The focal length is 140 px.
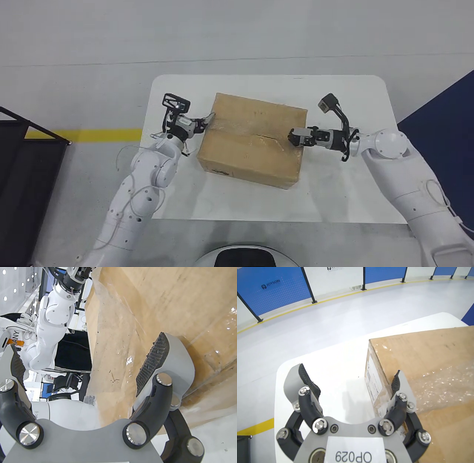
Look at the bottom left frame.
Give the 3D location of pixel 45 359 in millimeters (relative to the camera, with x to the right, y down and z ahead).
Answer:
(-329, -16, 574)

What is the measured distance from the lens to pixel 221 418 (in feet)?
0.723

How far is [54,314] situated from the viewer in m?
0.381

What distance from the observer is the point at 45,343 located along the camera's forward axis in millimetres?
489

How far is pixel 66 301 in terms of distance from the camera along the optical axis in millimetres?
352

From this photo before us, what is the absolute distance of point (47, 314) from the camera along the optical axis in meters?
0.376

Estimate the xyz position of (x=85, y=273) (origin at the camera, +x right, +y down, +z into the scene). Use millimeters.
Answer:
(-74, -201, 275)

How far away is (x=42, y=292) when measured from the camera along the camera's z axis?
112.2 cm

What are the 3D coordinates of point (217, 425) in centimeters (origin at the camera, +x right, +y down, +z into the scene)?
(13.8, 8.5, 22.5)

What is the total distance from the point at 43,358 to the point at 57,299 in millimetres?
307

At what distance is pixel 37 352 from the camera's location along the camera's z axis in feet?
1.756

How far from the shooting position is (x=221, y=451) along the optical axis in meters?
0.219

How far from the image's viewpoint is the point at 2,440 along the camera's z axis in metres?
0.329
